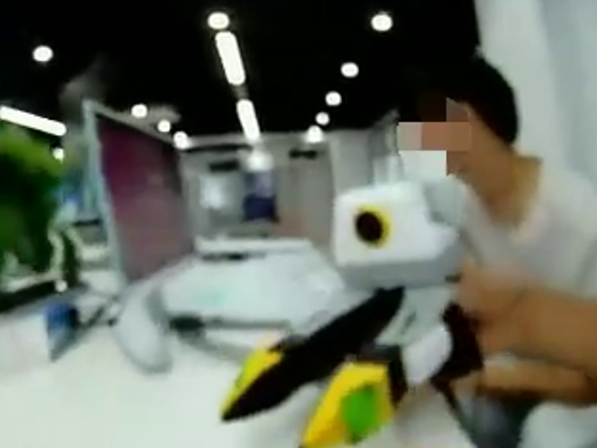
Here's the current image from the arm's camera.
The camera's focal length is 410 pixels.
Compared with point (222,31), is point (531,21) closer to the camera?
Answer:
yep
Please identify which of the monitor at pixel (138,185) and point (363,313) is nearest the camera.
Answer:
point (363,313)
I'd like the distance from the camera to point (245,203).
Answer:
222.7 inches
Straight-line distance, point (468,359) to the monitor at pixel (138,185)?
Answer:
17.8 inches
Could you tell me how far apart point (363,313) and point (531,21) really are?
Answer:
102.6 inches
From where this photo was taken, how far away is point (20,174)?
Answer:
13.8 inches
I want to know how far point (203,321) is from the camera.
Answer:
16.0 inches
